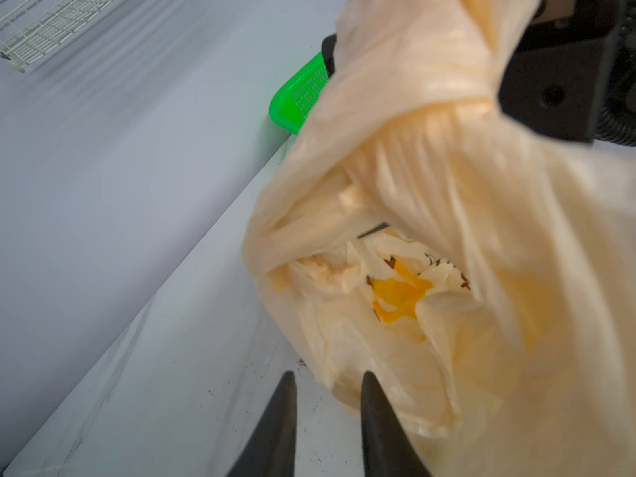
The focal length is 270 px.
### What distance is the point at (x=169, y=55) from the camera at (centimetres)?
approximately 40.1 centimetres

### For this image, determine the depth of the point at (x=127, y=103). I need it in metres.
approximately 0.389 metres

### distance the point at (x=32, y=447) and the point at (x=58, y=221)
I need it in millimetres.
approximately 337 millimetres

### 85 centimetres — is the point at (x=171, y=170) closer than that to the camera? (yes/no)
yes

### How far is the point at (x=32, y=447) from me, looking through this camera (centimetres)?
approximately 43.7 centimetres

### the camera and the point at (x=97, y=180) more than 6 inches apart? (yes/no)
yes

